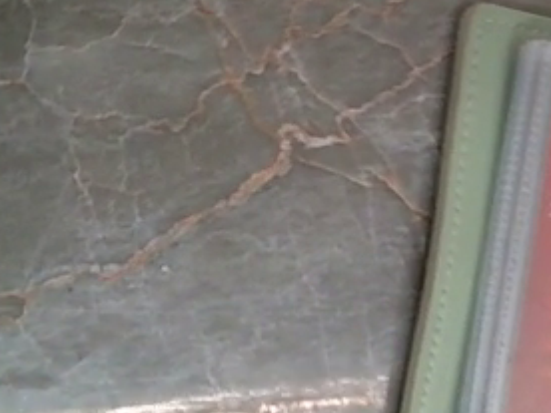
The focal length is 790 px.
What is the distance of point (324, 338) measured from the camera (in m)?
0.16

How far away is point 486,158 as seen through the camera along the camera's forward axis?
0.16m

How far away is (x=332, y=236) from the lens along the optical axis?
0.16m

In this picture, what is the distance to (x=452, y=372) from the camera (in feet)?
0.56

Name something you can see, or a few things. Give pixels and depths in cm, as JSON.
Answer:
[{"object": "holder", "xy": [446, 254], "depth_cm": 16.3}]

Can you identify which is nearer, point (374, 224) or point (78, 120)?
point (78, 120)

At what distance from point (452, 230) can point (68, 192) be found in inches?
2.96

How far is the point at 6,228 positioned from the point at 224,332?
0.04 meters

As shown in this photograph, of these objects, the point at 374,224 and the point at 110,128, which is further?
the point at 374,224

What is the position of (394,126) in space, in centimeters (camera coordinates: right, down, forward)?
(2.4, -1.6, 15.8)

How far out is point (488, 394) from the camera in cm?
16.8

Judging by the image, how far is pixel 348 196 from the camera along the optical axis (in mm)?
158

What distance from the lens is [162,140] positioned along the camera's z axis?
14.3 cm

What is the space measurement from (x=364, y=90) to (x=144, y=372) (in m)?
0.07

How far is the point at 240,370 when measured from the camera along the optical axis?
0.519ft

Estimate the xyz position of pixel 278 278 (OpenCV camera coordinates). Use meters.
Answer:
(0.001, 0.014, 0.157)

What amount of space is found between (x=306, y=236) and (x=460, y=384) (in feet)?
0.16
